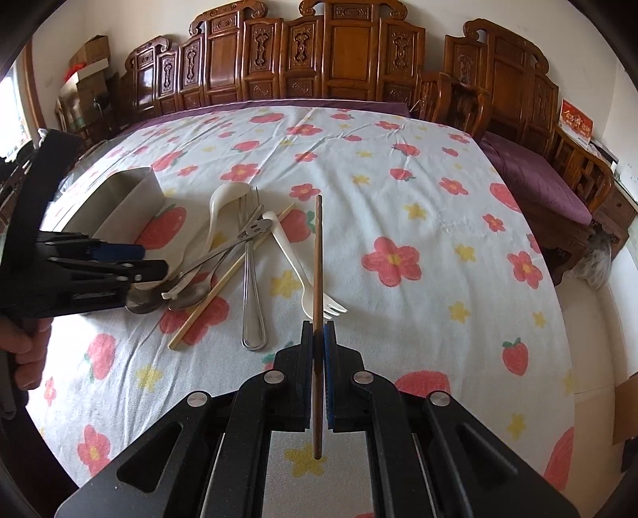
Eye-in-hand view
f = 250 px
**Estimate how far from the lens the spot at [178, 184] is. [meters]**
~0.314 m.

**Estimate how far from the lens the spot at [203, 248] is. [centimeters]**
~22.9 cm.

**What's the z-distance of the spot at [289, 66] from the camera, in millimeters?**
~910 mm.

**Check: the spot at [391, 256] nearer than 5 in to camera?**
No.

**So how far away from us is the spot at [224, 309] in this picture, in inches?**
~7.4 in.

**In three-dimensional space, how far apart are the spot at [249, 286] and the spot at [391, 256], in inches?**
~5.1 in.

